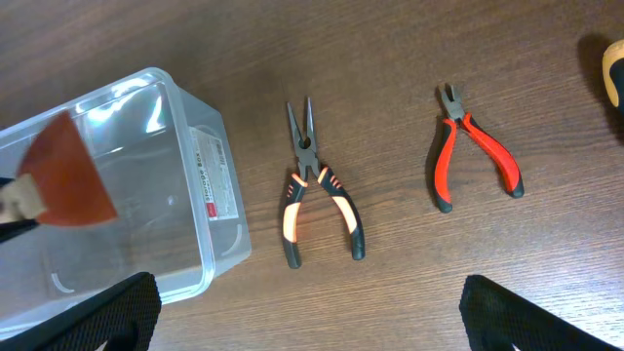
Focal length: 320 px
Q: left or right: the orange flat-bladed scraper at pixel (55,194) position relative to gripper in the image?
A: Left
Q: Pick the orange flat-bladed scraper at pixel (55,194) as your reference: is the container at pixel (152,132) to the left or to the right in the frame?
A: Right
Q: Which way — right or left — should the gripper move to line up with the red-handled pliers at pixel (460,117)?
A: Right
